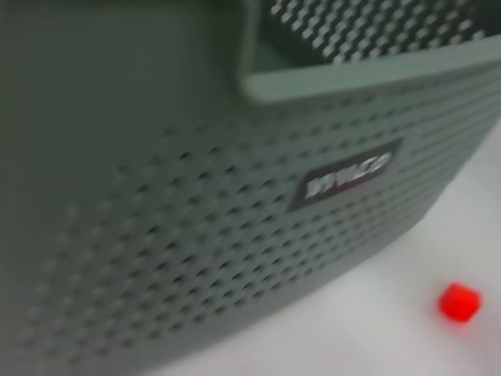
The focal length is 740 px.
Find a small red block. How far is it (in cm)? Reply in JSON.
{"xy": [460, 303], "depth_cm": 37.8}
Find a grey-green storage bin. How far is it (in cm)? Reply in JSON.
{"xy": [210, 195], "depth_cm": 22.1}
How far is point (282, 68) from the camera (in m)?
0.515
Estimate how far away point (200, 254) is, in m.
0.241
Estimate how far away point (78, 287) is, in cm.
21.3
